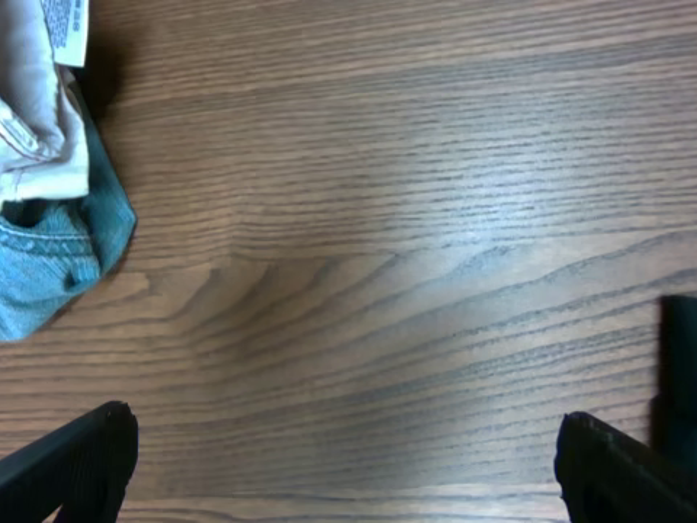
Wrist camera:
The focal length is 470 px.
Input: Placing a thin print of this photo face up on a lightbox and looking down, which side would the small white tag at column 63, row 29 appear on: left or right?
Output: left
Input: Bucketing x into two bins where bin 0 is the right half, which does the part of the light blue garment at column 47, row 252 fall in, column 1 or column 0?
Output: column 1
